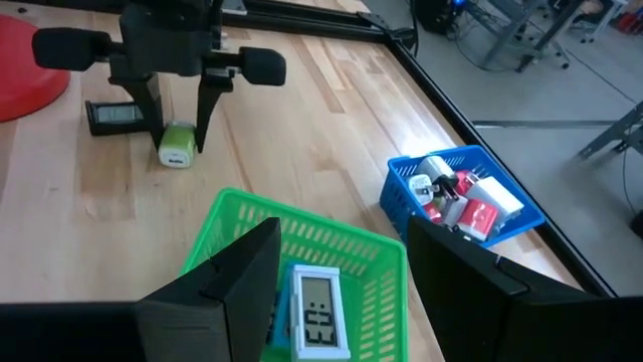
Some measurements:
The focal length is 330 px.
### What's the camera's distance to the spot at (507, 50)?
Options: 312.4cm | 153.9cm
312.4cm

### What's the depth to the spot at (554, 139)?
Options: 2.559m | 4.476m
2.559m

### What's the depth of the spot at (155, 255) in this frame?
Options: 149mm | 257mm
257mm

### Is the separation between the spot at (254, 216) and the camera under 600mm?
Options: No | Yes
Yes

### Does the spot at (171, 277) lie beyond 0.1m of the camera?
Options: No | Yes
Yes

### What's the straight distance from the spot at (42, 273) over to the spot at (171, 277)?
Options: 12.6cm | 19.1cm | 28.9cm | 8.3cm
8.3cm

